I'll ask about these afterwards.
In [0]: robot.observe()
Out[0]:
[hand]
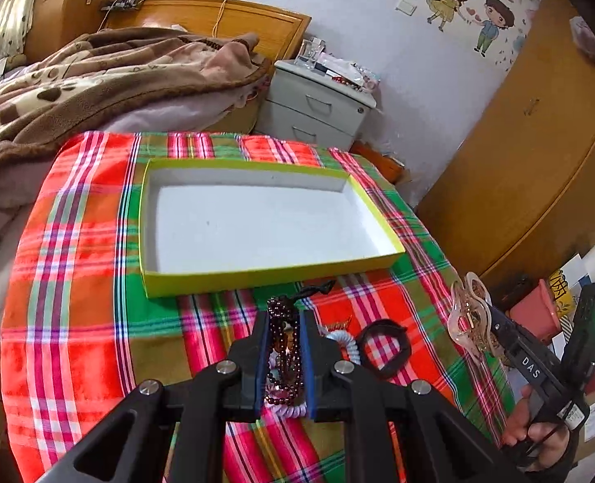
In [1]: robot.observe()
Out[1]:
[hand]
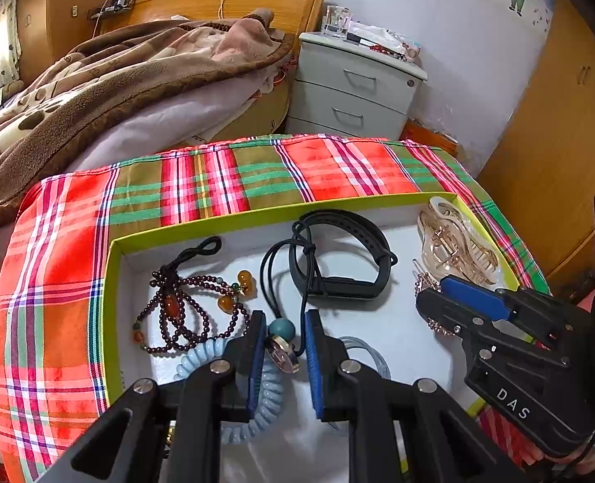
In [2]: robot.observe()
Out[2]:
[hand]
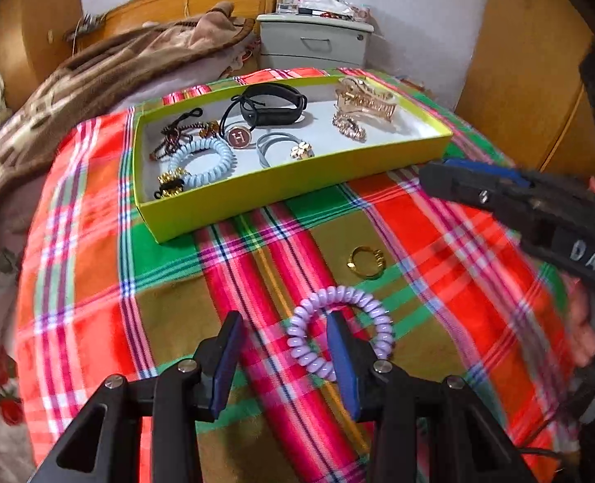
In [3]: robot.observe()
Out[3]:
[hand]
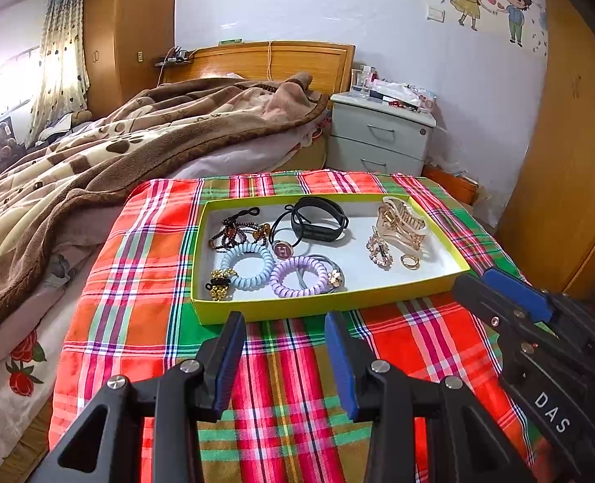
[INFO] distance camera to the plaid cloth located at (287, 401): 15.6 centimeters
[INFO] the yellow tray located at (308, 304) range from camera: 19.7 centimeters
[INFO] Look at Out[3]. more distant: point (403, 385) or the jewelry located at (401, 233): The jewelry located at (401, 233)
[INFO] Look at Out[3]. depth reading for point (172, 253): 25.6 centimeters
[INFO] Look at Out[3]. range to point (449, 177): 101.4 centimeters
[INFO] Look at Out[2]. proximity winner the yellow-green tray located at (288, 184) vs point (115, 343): Point (115, 343)
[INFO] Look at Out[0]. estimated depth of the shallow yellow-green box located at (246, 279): 19.7 centimeters
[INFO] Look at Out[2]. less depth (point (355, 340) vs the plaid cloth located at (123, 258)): Point (355, 340)
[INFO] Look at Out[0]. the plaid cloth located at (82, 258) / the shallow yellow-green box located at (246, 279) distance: 15.2 centimeters
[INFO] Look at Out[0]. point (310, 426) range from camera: 15.2 centimeters
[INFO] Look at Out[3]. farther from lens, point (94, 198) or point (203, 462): Point (94, 198)
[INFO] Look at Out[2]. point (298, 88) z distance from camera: 25.6 centimeters
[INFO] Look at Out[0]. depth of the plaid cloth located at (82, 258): 16.1 centimeters
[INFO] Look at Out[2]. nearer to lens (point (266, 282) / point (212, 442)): Point (212, 442)
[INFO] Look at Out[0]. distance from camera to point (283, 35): 94.2 centimeters
